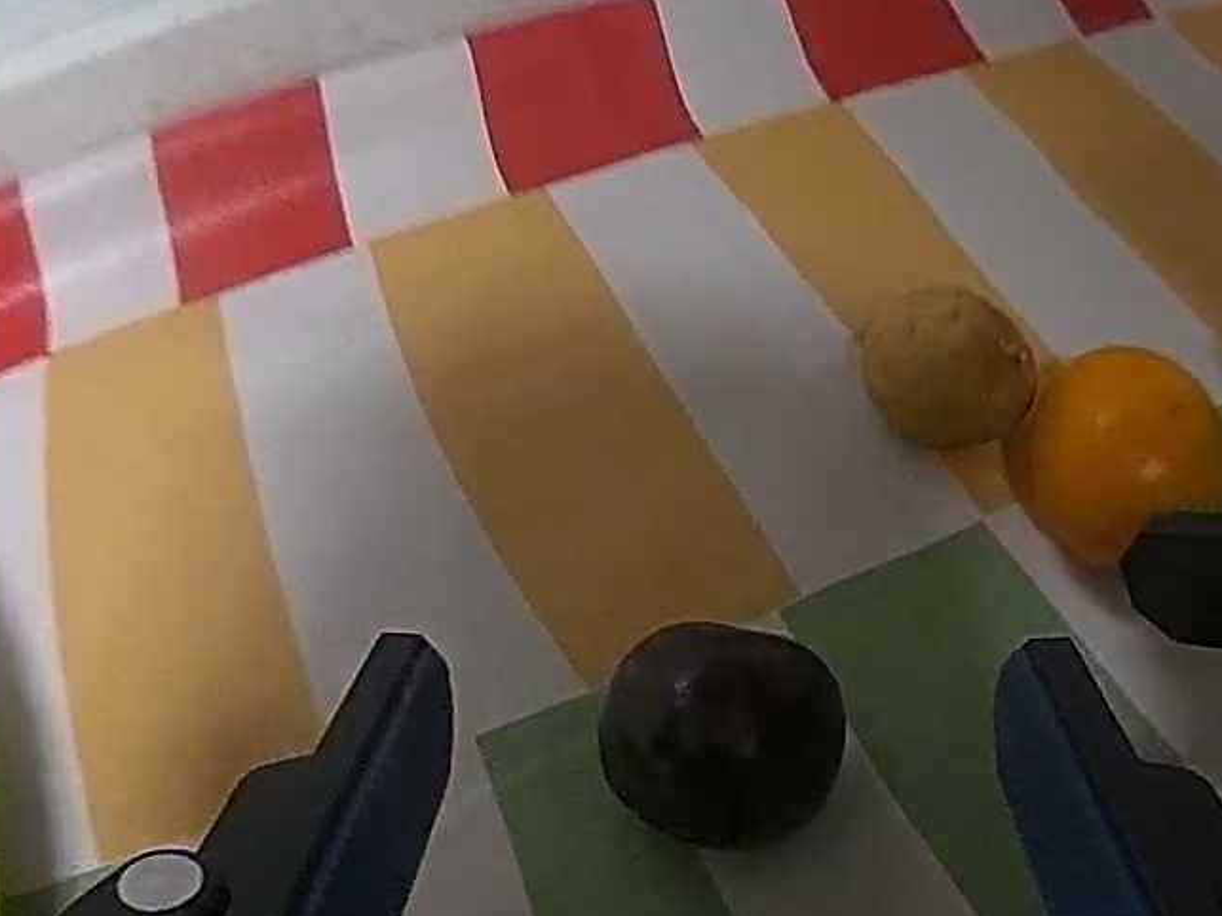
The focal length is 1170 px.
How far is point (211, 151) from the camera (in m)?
0.219
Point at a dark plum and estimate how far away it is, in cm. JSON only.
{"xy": [723, 736], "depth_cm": 13.1}
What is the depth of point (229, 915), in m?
0.073
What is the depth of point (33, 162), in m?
0.206
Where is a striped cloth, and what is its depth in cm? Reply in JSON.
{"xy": [548, 400], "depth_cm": 19.5}
